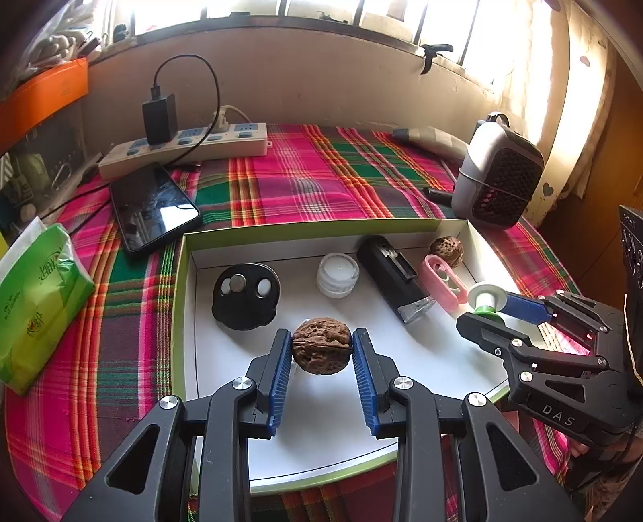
Q1. Which one's further back, the brown walnut seen at x=320, y=350 or the small white jar seen at x=338, y=275?
[1] the brown walnut [2] the small white jar
A1. 2

Q2. Which one's further back, the black round holder seen at x=246, y=296 or the pink clip seen at x=442, y=281?
[1] the black round holder [2] the pink clip
A2. 2

Q3. Which one's further back, the open tray seen at x=402, y=345 or the phone seen at x=155, y=209?
[1] the open tray [2] the phone
A3. 2

Q4. Which one's further back, the plaid cloth seen at x=322, y=181 or the point at x=519, y=305?
[1] the point at x=519, y=305 [2] the plaid cloth seen at x=322, y=181
A4. 2

Q5. Which one's further back, the point at x=320, y=139 or the point at x=398, y=387?
[1] the point at x=398, y=387 [2] the point at x=320, y=139
A5. 2

Q6. Which one's further back, the point at x=471, y=324 or the point at x=244, y=97?
[1] the point at x=471, y=324 [2] the point at x=244, y=97
A6. 2

Q7. Which has the larger distance to the camera, the point at x=328, y=327 or the point at x=375, y=66?
[1] the point at x=375, y=66 [2] the point at x=328, y=327
A7. 1

